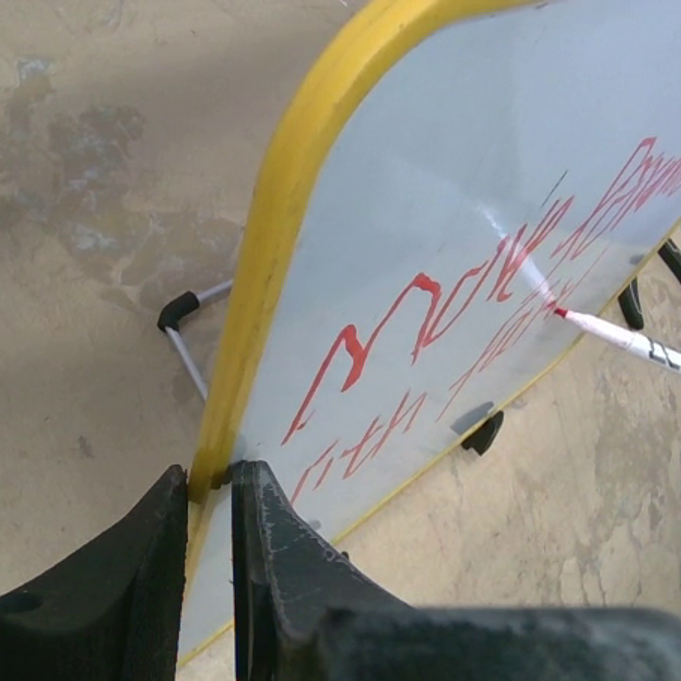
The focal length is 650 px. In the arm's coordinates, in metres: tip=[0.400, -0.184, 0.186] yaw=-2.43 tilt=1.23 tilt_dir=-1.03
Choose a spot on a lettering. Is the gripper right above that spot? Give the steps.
Lettering: at (427, 308)
Where the gripper would land: (220, 472)
Error right in the image ≈ 0.039 m
Error up in the image ≈ 0.038 m
Image right, in the arm's axes = (cos(yaw), sin(yaw)) = (cos(-2.43), sin(-2.43)) = (-0.757, -0.653)
Image up, in the arm's axes = (-sin(yaw), cos(yaw)) = (0.653, -0.757)
Move = error right × image right + error up × image up = 0.039 × (-0.757, -0.653) + 0.038 × (0.653, -0.757) = (-0.005, -0.054) m
New position = tip + move = (0.400, -0.184) + (-0.005, -0.054) = (0.395, -0.238) m
Distance to move = √((-0.005)² + (-0.054)²) = 0.054 m
Lined up (within 0.02 m)? 0.054 ≥ 0.02, so no
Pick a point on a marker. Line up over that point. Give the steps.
Marker: at (645, 348)
Where the gripper would land: (220, 472)
Error right in the image ≈ 0.211 m
Error up in the image ≈ 0.077 m
Image right, in the arm's axes = (cos(yaw), sin(yaw)) = (cos(-2.43), sin(-2.43)) = (-0.757, -0.653)
Image up, in the arm's axes = (-sin(yaw), cos(yaw)) = (0.653, -0.757)
Move = error right × image right + error up × image up = 0.211 × (-0.757, -0.653) + 0.077 × (0.653, -0.757) = (-0.109, -0.196) m
New position = tip + move = (0.400, -0.184) + (-0.109, -0.196) = (0.291, -0.380) m
Distance to move = √((-0.109)² + (-0.196)²) = 0.224 m
Lined up before moving (within 0.02 m)? 0.224 ≥ 0.02, so no
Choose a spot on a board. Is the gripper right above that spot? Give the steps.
Board: at (540, 121)
Where the gripper would land: (220, 472)
Error right in the image ≈ 0.030 m
Error up in the image ≈ 0.056 m
Image right, in the arm's axes = (cos(yaw), sin(yaw)) = (cos(-2.43), sin(-2.43)) = (-0.757, -0.653)
Image up, in the arm's axes = (-sin(yaw), cos(yaw)) = (0.653, -0.757)
Move = error right × image right + error up × image up = 0.030 × (-0.757, -0.653) + 0.056 × (0.653, -0.757) = (0.014, -0.062) m
New position = tip + move = (0.400, -0.184) + (0.014, -0.062) = (0.414, -0.246) m
Distance to move = √(0.014² + (-0.062)²) = 0.064 m
Lined up (within 0.02 m)? 0.064 ≥ 0.02, so no
